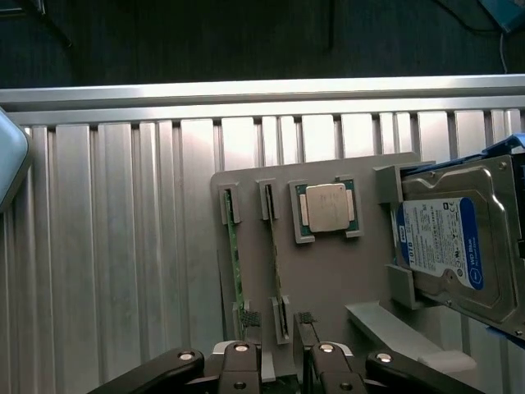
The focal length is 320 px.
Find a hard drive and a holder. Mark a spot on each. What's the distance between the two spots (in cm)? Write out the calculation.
Hard drive: at (448, 239), depth ≈ 22.5 cm
Holder: at (328, 278), depth ≈ 30.9 cm
Difference across the image ≈ 8.2 cm
Depth difference = 30.9 - 22.5 = 8.4 cm
Straight-line distance = sqrt(difference across the image^2 + depth difference^2) = sqrt(8.2^2 + 8.4^2) = 11.7 cm
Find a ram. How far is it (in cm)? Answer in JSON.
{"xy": [232, 262], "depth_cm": 27.8}
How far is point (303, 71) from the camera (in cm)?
120.2
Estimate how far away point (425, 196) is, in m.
0.247
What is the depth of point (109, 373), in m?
0.302
